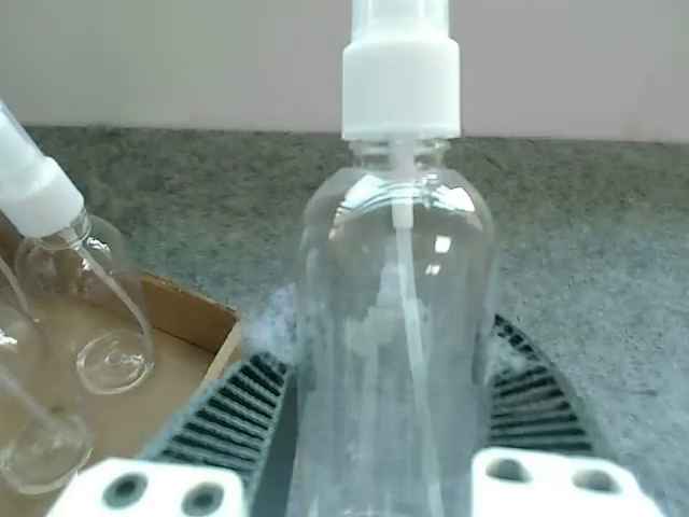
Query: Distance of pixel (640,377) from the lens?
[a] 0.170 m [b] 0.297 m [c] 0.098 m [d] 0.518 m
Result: b
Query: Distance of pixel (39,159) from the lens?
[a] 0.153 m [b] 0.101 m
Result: a
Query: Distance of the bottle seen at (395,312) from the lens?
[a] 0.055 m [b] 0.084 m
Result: b
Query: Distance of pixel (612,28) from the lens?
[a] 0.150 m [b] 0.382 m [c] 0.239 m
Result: b
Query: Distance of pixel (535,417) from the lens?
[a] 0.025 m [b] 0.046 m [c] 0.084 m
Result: c
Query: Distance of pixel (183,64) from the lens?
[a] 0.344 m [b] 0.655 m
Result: a
